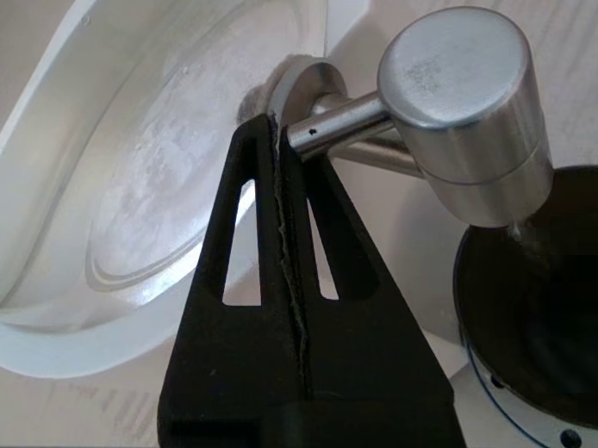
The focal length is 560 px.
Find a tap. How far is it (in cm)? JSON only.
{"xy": [465, 99], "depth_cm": 8.8}
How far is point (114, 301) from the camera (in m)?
0.169
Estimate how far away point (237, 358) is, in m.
0.078
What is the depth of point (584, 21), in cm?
35.6
